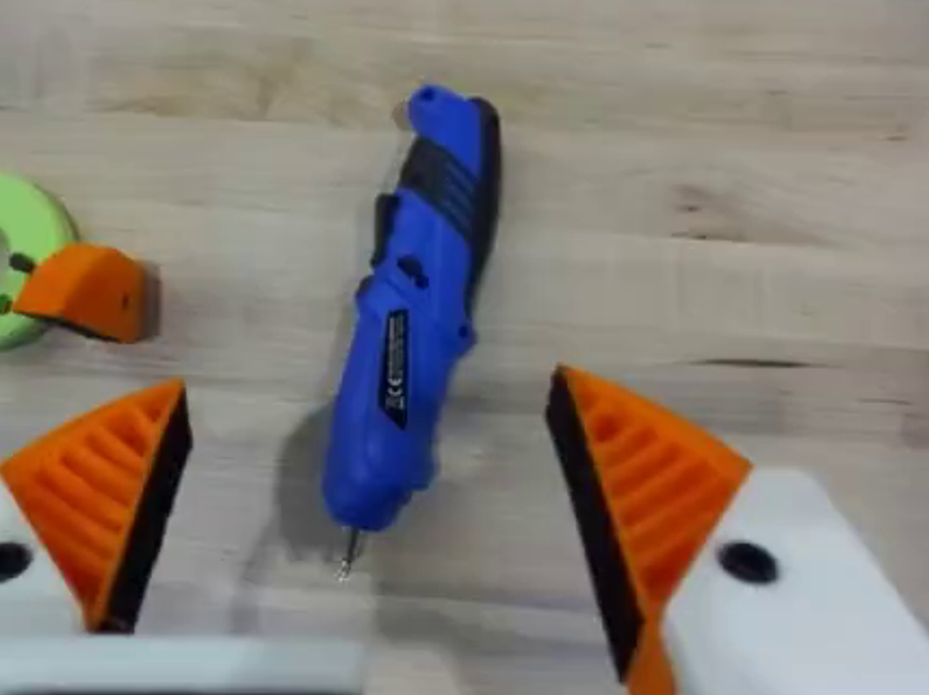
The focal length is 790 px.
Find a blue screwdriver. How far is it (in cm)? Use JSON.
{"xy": [436, 219], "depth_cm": 35.3}
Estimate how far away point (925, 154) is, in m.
0.384
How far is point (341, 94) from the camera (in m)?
0.402
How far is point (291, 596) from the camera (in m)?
0.375
